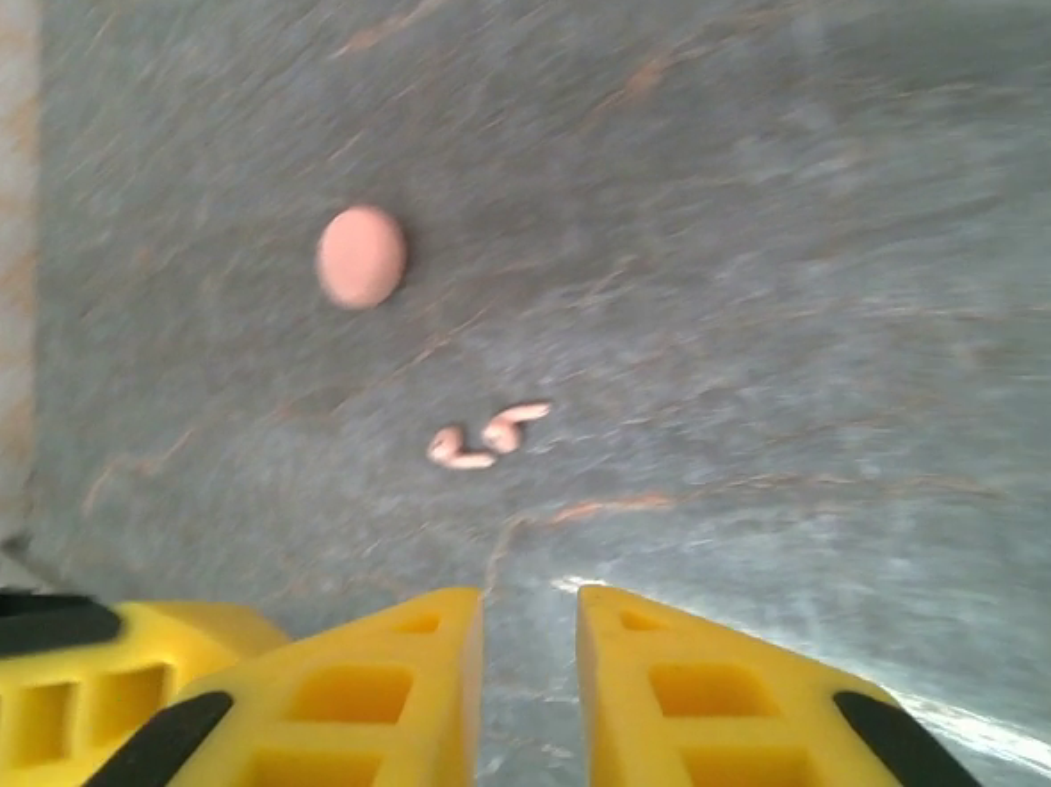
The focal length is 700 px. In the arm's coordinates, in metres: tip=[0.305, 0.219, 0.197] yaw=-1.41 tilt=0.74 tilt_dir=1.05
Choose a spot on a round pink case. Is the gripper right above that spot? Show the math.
Round pink case: pixel (364, 257)
Where the gripper would land: (829, 448)
Error right in the image: about -0.205 m
Error up in the image: about 0.079 m
Image right, in the arm's axes = (cos(yaw), sin(yaw)) = (cos(-1.41), sin(-1.41)) = (0.160, -0.987)
Image up, in the arm's axes = (-sin(yaw), cos(yaw)) = (0.987, 0.160)
Move = error right * image right + error up * image up = -0.205 * (0.160, -0.987) + 0.079 * (0.987, 0.160) = (0.045, 0.215) m
New position = tip + move = (0.305, 0.219) + (0.045, 0.215) = (0.350, 0.434) m
Distance to move = sqrt(0.045^2 + 0.215^2) = 0.220 m
Lined up (within 0.02 m)? 0.220 >= 0.02, so no
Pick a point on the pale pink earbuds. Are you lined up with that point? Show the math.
Pale pink earbuds: pixel (508, 437)
Where the gripper would land: (829, 448)
Error right in the image: about -0.131 m
Error up in the image: about -0.004 m
Image right, in the arm's axes = (cos(yaw), sin(yaw)) = (cos(-1.41), sin(-1.41)) = (0.160, -0.987)
Image up, in the arm's axes = (-sin(yaw), cos(yaw)) = (0.987, 0.160)
Move = error right * image right + error up * image up = -0.131 * (0.160, -0.987) + (-0.004) * (0.987, 0.160) = (-0.025, 0.129) m
New position = tip + move = (0.305, 0.219) + (-0.025, 0.129) = (0.280, 0.348) m
Distance to move = sqrt((-0.025)^2 + 0.129^2) = 0.131 m
Lined up (within 0.02 m)? 0.131 >= 0.02, so no
